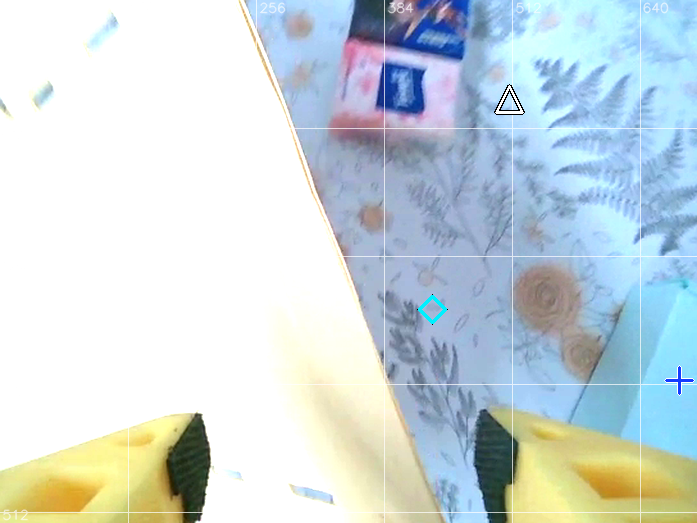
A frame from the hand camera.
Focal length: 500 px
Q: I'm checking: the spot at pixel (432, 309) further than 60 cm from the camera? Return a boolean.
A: false
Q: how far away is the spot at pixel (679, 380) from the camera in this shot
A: approx. 27.3 cm
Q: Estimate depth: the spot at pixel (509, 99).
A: approx. 33.4 cm
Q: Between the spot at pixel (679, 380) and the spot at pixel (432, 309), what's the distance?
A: approx. 13.7 cm
